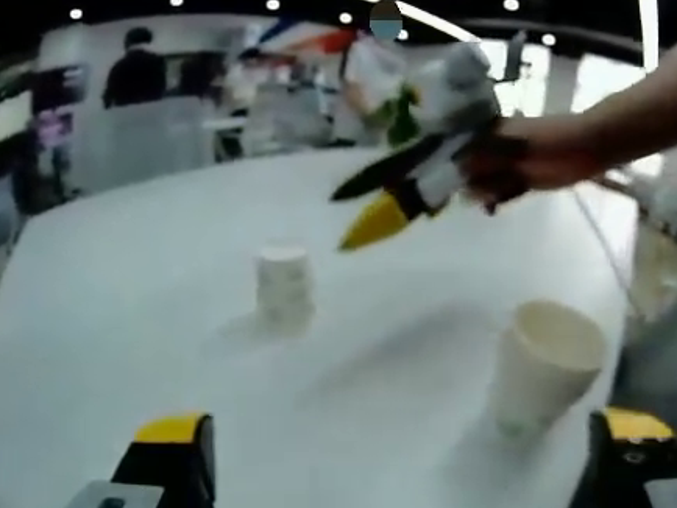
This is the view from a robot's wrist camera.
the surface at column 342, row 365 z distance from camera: 29 cm
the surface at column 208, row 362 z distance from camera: 29 cm
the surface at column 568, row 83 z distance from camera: 365 cm
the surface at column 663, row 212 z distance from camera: 263 cm
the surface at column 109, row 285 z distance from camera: 39 cm
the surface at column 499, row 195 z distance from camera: 27 cm
